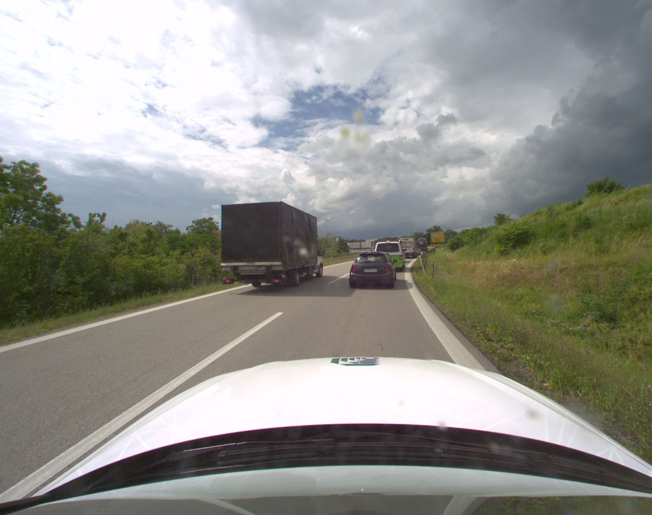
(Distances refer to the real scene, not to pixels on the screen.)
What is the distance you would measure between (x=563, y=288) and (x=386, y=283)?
5.59 metres

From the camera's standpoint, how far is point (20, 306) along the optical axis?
11.0 metres

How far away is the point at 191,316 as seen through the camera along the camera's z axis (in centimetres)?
721

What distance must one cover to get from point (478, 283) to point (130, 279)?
53.3 ft

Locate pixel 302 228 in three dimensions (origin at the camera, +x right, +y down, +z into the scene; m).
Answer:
(-0.98, -1.25, 12.77)

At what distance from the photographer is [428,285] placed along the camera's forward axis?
10805mm

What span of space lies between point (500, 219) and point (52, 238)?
77.3 m

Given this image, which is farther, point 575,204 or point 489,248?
point 575,204

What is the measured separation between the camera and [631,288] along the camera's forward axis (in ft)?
19.3

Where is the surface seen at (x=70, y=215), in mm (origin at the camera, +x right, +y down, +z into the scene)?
(-15466, -2576, 19241)

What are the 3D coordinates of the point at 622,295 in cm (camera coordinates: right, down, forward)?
(654, 84, 592)

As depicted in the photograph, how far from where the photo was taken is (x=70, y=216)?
19217 mm

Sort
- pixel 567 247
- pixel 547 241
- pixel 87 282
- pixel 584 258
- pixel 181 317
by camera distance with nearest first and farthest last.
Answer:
pixel 181 317 < pixel 584 258 < pixel 87 282 < pixel 567 247 < pixel 547 241

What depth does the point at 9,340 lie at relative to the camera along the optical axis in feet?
18.9

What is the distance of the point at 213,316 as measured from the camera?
729 centimetres

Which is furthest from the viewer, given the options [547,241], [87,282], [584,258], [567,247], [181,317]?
[547,241]

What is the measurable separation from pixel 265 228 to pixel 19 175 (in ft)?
49.6

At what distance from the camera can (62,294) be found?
14.0m

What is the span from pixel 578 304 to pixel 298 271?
31.3 ft

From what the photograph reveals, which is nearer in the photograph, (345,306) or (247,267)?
(345,306)

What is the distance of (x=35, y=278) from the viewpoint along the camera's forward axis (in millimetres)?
11980

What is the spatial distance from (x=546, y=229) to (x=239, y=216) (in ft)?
68.1

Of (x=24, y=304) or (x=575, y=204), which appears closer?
(x=24, y=304)
